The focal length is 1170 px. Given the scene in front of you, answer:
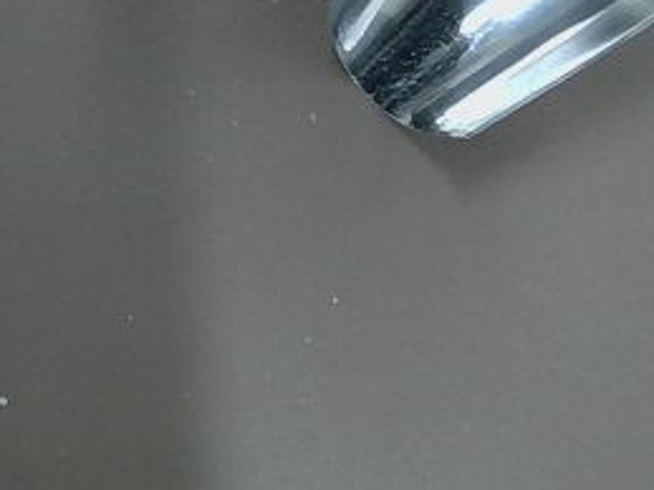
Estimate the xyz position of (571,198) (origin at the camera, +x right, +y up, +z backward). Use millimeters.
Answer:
(84, 16, -400)

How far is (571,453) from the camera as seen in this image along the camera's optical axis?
40.3 cm

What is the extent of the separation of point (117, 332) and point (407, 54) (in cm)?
13.6

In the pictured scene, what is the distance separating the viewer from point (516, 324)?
15.81 inches

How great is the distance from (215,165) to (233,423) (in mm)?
87

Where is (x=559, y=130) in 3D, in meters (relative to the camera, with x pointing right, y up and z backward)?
(0.080, 0.039, -0.399)

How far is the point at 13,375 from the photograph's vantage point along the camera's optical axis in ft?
1.328

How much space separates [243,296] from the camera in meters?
0.403

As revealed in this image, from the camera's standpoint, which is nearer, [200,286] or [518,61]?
[518,61]

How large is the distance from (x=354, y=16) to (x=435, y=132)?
0.048m

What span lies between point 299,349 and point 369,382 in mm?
26

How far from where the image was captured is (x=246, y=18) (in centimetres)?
39.9

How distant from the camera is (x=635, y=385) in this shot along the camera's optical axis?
15.81 inches

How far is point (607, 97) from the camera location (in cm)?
39.9

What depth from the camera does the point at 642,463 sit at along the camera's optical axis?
40.3 centimetres

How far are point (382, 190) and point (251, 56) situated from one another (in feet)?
0.213

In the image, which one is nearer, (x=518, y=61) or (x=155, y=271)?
(x=518, y=61)

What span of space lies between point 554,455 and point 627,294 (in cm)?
5.9

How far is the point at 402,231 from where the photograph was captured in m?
0.401

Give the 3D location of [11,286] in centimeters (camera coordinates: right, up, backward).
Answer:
(-10.8, -1.4, -40.4)

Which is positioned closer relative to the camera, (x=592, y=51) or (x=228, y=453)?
(x=592, y=51)
